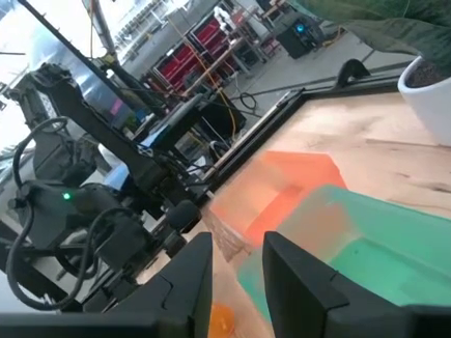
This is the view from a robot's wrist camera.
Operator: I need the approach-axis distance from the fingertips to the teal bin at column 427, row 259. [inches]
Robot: 5.1 in.
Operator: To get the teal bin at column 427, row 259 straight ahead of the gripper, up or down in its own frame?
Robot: Down.
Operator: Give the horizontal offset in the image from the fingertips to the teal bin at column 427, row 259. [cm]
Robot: 16.6 cm right.
